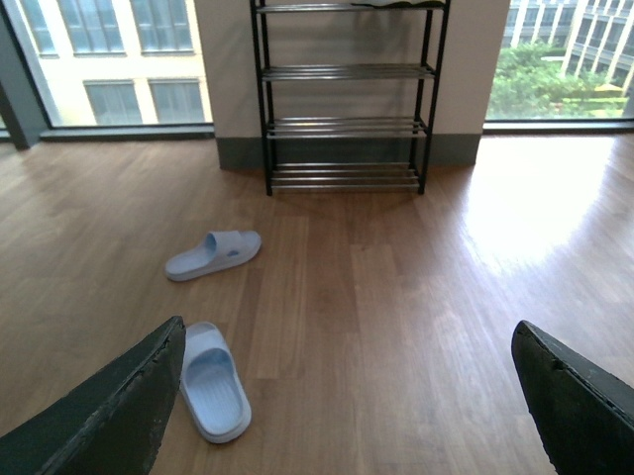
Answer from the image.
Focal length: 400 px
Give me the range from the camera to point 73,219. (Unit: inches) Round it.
46 in
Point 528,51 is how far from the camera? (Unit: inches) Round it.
62 in
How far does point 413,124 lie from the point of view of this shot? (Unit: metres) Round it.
1.35 m
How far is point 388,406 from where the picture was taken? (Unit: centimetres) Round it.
64 cm
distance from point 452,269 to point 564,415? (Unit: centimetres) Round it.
90 cm
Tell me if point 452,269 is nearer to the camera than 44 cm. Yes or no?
no
